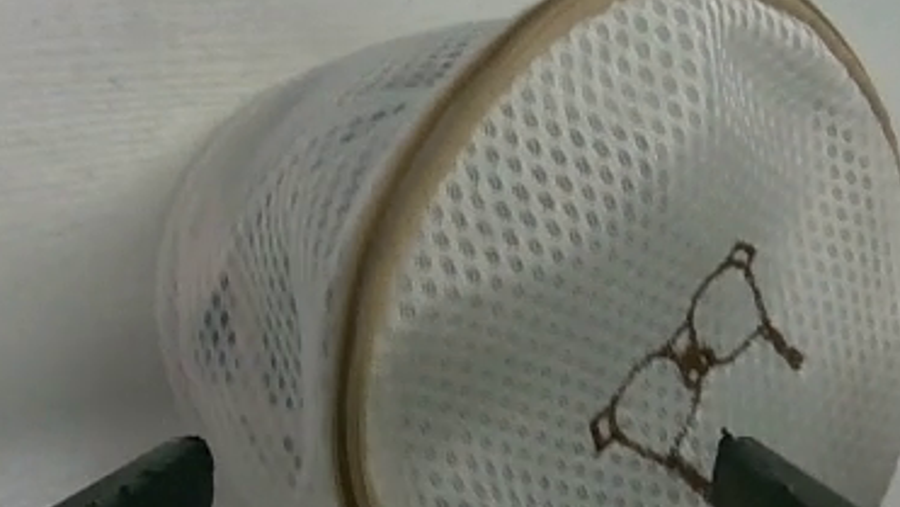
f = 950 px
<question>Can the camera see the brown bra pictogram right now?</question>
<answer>Yes</answer>
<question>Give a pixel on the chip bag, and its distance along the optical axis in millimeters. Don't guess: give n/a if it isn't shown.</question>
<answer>n/a</answer>
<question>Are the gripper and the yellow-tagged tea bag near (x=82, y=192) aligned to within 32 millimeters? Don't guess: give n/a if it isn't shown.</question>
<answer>n/a</answer>
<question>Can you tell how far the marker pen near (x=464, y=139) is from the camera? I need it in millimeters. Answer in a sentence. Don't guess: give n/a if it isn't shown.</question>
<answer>n/a</answer>
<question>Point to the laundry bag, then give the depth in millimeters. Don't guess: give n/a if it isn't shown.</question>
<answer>(x=634, y=357), 197 millimeters</answer>
